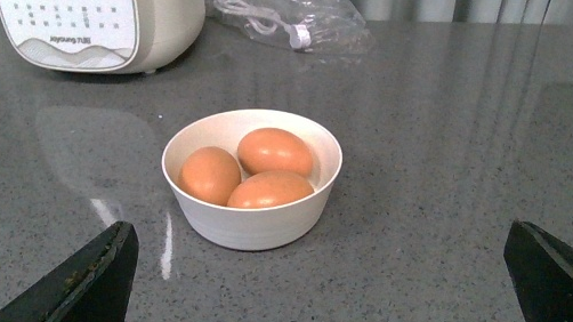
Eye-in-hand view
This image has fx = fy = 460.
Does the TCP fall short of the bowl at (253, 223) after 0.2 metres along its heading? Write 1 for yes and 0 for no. 0
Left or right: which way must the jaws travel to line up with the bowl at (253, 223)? Left.
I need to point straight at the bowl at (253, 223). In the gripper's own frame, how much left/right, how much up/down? 0.021 metres left, 0.106 metres down.
